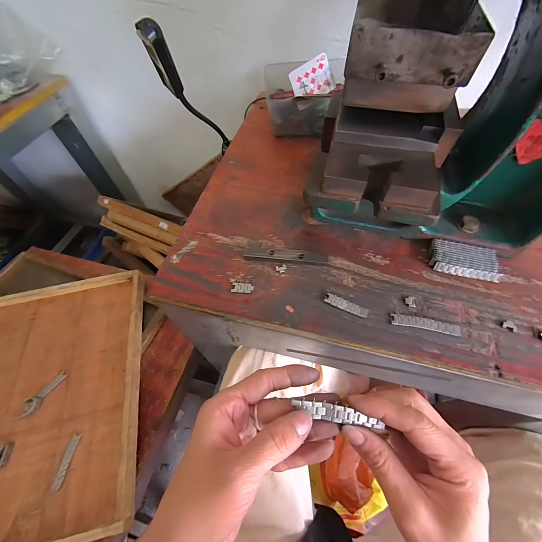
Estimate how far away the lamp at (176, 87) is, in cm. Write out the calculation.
Edge pixels: (140, 19), (223, 155)
True size ≈ 21.8 cm
Size in the image = √((223 - 140)² + (155 - 19)²) = 159 px
Focal length ≈ 260 px
Distance = focal length · true size / size in the image = 260 · 21.8 / 159 = 35.6 cm
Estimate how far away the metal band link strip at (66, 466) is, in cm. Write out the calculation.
Edge pixels: (77, 433), (53, 492)
True size ≈ 9.2 cm
Size in the image = √((77 - 53)² + (492 - 433)²) = 64 px
Distance = focal length · true size / size in the image = 260 · 9.2 / 64 = 37.4 cm
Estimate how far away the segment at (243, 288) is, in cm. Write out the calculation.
Edge pixels: (231, 287), (253, 289)
True size ≈ 2.5 cm
Size in the image = √((253 - 231)² + (289 - 287)²) = 22 px
Distance = focal length · true size / size in the image = 260 · 2.5 / 22 = 29.5 cm
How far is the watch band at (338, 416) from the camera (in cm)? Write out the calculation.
Edge pixels: (292, 405), (385, 424)
True size ≈ 6.5 cm
Size in the image = √((385 - 292)² + (424 - 405)²) = 95 px
Distance = focal length · true size / size in the image = 260 · 6.5 / 95 = 17.8 cm
